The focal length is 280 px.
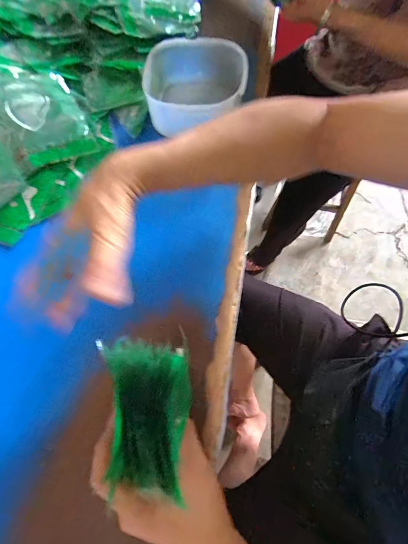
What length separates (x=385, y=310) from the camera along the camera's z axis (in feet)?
3.48

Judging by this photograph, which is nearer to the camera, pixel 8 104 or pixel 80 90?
pixel 8 104

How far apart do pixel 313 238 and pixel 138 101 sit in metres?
0.92

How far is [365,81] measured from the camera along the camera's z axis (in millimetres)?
625

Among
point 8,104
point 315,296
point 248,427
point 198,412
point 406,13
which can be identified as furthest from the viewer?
point 315,296

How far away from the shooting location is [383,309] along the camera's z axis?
1.07 m

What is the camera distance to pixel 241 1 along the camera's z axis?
675 millimetres

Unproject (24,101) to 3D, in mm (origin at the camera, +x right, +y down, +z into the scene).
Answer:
(-285, -271, 451)

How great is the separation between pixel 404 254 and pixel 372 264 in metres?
0.14

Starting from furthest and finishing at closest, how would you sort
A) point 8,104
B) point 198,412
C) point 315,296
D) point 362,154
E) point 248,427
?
point 315,296 → point 248,427 → point 8,104 → point 198,412 → point 362,154

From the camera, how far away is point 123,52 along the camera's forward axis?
540 mm

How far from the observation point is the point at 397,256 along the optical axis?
1.16 metres

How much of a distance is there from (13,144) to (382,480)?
0.70 m

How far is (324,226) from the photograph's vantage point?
120.8cm

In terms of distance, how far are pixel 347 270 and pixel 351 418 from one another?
83.5 cm

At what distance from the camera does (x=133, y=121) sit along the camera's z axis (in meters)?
0.50

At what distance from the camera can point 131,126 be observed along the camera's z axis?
1.635ft

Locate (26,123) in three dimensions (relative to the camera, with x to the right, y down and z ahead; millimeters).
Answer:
(-277, -232, 442)

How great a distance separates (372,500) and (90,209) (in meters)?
0.48

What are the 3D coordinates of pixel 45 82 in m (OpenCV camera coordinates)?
(-0.271, -0.323, 0.485)

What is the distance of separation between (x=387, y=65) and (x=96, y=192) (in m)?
0.64

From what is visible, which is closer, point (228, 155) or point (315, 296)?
point (228, 155)

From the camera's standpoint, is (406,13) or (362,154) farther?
(406,13)
